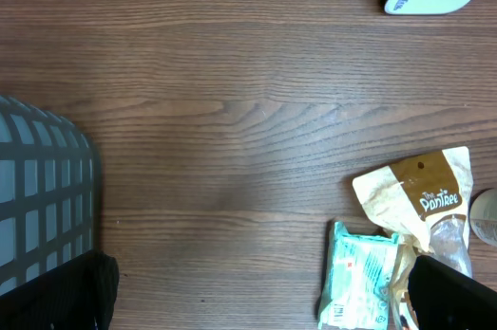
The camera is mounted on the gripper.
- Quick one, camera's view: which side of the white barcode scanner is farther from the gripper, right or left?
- right
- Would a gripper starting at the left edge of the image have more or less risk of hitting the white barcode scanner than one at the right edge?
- less
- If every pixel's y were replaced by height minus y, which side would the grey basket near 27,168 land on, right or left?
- left
